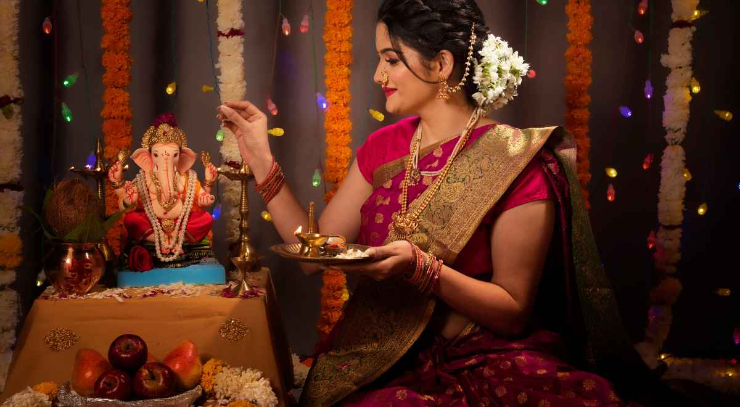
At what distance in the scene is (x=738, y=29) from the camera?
3.68 meters

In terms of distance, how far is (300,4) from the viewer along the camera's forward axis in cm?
353

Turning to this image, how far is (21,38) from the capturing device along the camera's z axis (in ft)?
10.9

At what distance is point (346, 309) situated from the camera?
7.86 ft

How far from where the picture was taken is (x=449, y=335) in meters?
2.26

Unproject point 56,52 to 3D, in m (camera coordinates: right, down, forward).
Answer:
(-1.47, -0.71, 3.37)

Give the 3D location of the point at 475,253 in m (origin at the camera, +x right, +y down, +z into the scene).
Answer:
(0.33, 0.16, 2.26)

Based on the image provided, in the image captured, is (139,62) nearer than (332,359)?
No

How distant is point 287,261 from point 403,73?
1.64 meters

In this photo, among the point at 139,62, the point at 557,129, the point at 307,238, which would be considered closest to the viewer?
the point at 307,238

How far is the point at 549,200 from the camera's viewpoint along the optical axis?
2215mm

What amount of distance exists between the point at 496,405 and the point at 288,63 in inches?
84.3

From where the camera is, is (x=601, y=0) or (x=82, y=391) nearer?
(x=82, y=391)

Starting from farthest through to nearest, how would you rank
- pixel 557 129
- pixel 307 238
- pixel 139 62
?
pixel 139 62 → pixel 557 129 → pixel 307 238

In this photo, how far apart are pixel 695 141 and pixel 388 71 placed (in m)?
2.20

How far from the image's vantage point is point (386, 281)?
2.29 meters

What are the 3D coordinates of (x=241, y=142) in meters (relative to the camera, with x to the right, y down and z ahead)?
(-0.45, -0.21, 2.53)

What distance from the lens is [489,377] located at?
2.02 m

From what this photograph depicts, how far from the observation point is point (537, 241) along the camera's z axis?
2.18 m

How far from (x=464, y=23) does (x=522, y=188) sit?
561 mm

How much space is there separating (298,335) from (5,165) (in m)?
1.63

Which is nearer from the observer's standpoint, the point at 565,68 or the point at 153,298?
the point at 153,298

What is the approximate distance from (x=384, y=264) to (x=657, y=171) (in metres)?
2.33
